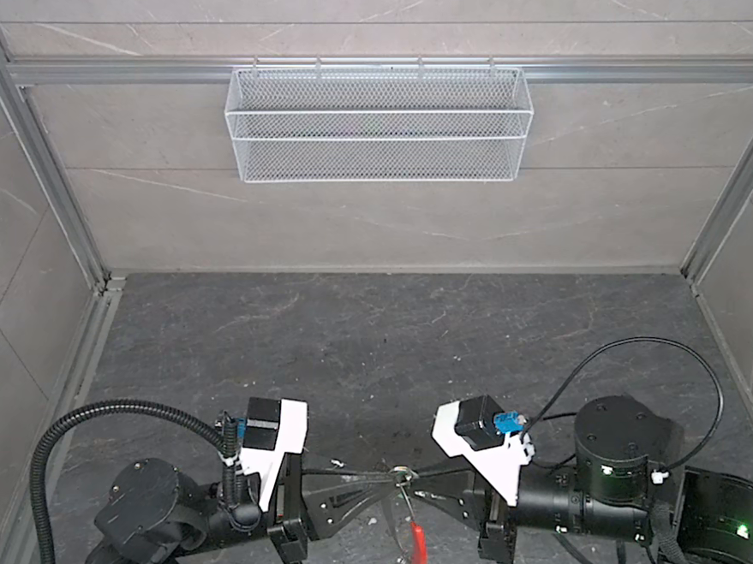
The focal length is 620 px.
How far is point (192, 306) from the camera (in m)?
1.179
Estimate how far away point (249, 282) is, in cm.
121.9
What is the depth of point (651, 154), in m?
1.065
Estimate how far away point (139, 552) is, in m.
0.476
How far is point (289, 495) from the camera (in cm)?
50.9
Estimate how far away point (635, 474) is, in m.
0.424
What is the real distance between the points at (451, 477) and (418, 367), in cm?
56.8
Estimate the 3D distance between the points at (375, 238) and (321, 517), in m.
0.759
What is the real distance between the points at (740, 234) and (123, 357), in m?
1.147
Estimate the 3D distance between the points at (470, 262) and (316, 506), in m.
0.829
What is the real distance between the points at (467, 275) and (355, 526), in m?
0.550
